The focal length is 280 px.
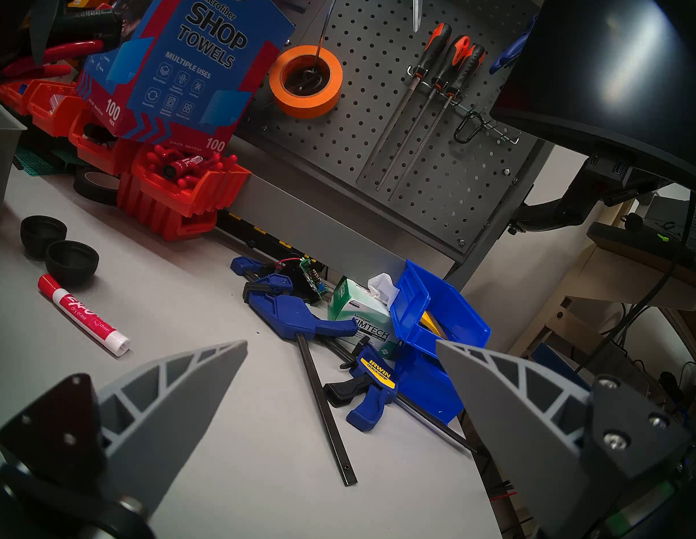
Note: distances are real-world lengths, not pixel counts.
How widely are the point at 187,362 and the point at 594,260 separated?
2.601 ft

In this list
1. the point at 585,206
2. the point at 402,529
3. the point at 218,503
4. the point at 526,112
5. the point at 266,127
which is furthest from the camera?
the point at 266,127

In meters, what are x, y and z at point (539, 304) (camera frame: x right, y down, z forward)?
(0.496, 0.091, 0.680)

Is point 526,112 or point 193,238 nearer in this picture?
point 526,112

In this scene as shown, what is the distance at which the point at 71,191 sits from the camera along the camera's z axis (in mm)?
387

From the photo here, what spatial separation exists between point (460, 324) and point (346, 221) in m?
0.292

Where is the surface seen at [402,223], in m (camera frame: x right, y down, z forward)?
(0.103, -0.086, 0.521)

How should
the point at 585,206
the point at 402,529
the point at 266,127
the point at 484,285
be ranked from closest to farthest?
the point at 402,529 → the point at 585,206 → the point at 266,127 → the point at 484,285

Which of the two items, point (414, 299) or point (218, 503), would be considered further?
point (414, 299)

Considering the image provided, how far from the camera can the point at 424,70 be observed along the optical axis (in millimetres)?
420

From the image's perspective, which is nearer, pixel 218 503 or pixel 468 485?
pixel 218 503

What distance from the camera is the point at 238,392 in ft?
0.861

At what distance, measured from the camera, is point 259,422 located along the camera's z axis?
0.808 feet

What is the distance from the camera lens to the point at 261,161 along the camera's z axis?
541 millimetres

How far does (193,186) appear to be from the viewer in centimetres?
34.8

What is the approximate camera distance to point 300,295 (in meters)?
0.487

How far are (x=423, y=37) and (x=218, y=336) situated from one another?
57.0 cm

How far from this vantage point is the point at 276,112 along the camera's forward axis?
47.3 cm

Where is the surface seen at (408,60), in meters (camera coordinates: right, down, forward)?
(0.105, -0.360, 0.440)

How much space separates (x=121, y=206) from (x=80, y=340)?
33.1cm

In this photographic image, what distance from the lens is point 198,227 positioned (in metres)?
0.468

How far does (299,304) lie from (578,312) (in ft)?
2.242

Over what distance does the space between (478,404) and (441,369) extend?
312mm
